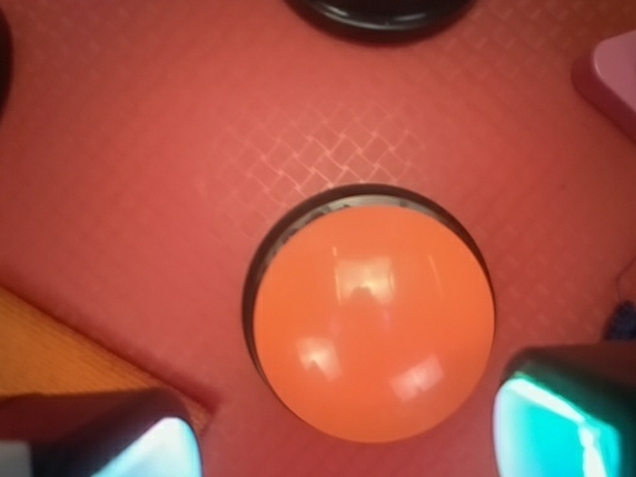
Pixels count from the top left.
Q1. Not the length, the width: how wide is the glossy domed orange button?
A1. 0.071 m

